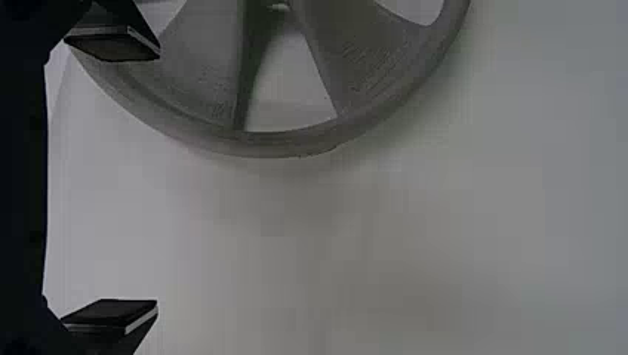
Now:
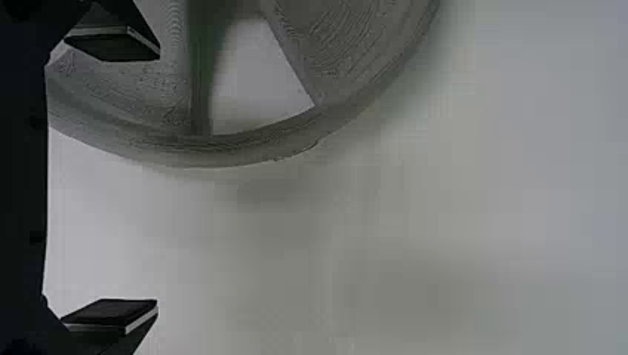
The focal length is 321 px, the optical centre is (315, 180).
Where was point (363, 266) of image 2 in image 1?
[361, 256]
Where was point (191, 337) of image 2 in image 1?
[211, 295]
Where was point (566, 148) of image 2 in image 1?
[554, 178]
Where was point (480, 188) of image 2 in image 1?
[472, 203]
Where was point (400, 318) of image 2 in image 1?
[387, 305]
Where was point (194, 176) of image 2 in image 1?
[229, 162]
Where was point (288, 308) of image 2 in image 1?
[293, 282]
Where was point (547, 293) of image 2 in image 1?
[519, 302]
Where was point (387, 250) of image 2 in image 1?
[383, 245]
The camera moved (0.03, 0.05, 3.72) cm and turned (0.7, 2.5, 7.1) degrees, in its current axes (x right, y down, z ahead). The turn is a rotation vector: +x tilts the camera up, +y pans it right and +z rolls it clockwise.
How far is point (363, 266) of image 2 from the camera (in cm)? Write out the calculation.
In image 1: (361, 256)
Lens distortion: small
Without the rotation = (361, 256) rotated by (-0.7, -2.5, -7.1) degrees = (356, 254)
Shift in y = 254 − 266 = -12 px
Pixels from centre = 254 − 180 = 74 px
Depth = (focal length × move down − pixels from centre × move ahead) ÷ shift = (321 × 0.05 − 74 × 3.72) ÷ (-12) = (16.05 − 275.28) ÷ (-12) = -259.23 ÷ (-12) = 21.6 cm
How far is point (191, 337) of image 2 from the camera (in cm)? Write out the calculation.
In image 1: (211, 295)
Lens distortion: small
Without the rotation = (211, 295) rotated by (-0.7, -2.5, -7.1) degrees = (210, 314)
Shift in y = 314 − 337 = -23 px
Pixels from centre = 314 − 180 = 134 px
Depth = (focal length × move down − pixels from centre × move ahead) ÷ shift = (321 × 0.05 − 134 × 3.72) ÷ (-23) = (16.05 − 498.48) ÷ (-23) = -482.43 ÷ (-23) = 21.0 cm
